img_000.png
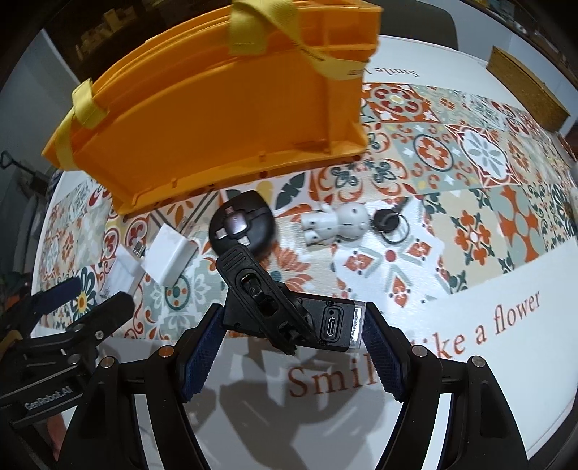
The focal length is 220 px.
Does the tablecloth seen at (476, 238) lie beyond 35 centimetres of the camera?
nope
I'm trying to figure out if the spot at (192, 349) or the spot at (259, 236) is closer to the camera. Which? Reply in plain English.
The spot at (192, 349) is closer to the camera.
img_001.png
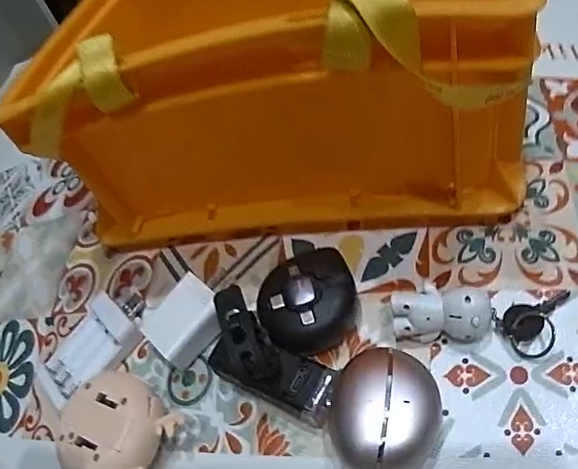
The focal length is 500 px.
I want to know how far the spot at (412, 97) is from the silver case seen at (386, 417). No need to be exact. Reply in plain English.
I get 15 centimetres.
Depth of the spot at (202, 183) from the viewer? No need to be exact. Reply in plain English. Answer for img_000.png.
Estimated at 19 centimetres.
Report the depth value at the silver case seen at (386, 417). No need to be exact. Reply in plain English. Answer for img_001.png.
About 20 centimetres.
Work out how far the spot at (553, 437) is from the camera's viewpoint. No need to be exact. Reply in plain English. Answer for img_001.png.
The depth is 20 centimetres.
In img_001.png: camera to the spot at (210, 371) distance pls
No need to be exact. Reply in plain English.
The spot at (210, 371) sits about 28 centimetres away.
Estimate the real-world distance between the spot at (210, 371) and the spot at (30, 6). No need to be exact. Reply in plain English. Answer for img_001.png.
It's about 167 centimetres.
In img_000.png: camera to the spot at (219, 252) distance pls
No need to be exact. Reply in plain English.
16 centimetres, roughly.
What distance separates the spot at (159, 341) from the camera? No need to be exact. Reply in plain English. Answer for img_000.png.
I'd estimate 16 centimetres.
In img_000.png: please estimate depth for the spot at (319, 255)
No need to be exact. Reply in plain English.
About 17 centimetres from the camera.
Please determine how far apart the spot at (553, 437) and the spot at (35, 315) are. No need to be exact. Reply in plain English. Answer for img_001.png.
Estimated: 37 centimetres.
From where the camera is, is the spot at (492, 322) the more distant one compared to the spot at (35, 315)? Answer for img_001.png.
nope
